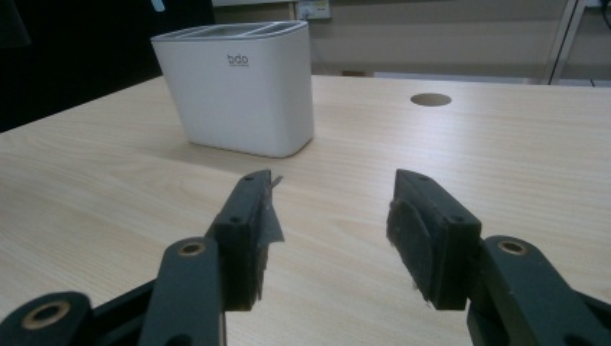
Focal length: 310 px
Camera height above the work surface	14.7 centimetres
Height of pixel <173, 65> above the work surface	8.9 centimetres
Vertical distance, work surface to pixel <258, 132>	2.9 centimetres
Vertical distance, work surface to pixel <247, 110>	5.0 centimetres
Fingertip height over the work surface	8.0 centimetres
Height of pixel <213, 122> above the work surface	3.3 centimetres
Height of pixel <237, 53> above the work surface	10.0 centimetres
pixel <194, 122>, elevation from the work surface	3.0 centimetres
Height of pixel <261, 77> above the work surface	8.1 centimetres
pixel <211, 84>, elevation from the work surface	7.3 centimetres
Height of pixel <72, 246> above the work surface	0.0 centimetres
